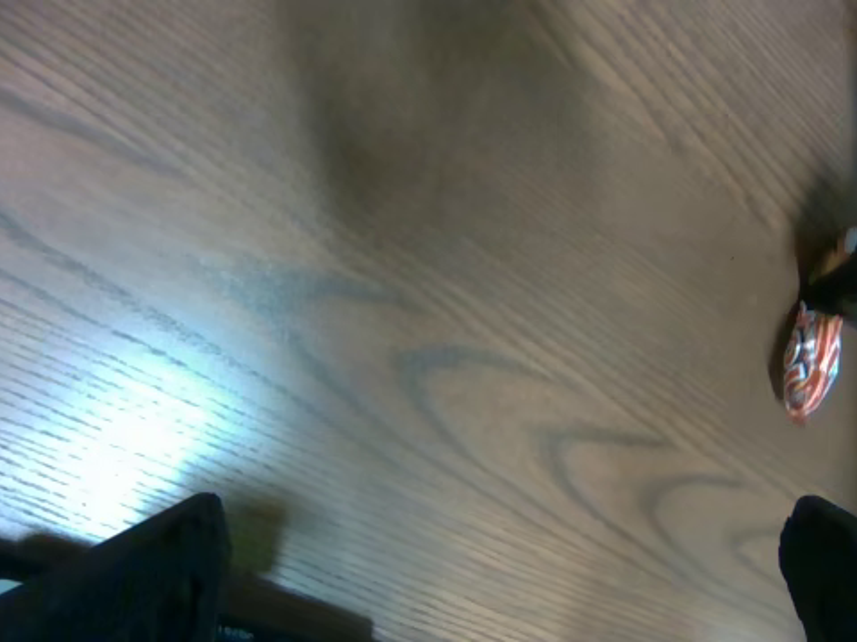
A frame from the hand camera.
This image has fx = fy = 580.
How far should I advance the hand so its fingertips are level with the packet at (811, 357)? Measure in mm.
Approx. 318 millimeters.
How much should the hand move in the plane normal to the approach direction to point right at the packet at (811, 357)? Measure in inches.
The gripper should go 9.4 inches right and 5.8 inches down.
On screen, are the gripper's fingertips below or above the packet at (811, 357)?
In the picture, the gripper's fingertips are below the packet at (811, 357).
